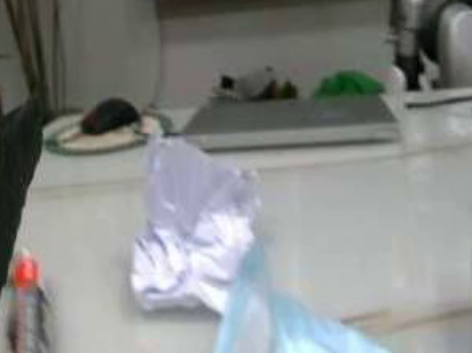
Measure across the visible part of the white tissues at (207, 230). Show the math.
Actual span ≈ 9.6 cm
Opposite edges: (145, 221), (253, 238)
Span in pixels = √((253 - 145)² + (238 - 221)²) = 109 px
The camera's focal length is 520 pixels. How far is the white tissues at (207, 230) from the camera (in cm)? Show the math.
Depth = focal length · actual span / span in pixels = 520 · 9.6 / 109 = 45.8 cm
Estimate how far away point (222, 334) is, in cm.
34.9
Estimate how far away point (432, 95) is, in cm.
86.2
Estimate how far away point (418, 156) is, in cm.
63.0
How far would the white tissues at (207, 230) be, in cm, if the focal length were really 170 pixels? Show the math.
Depth = focal length · actual span / span in pixels = 170 · 9.6 / 109 = 15.0 cm
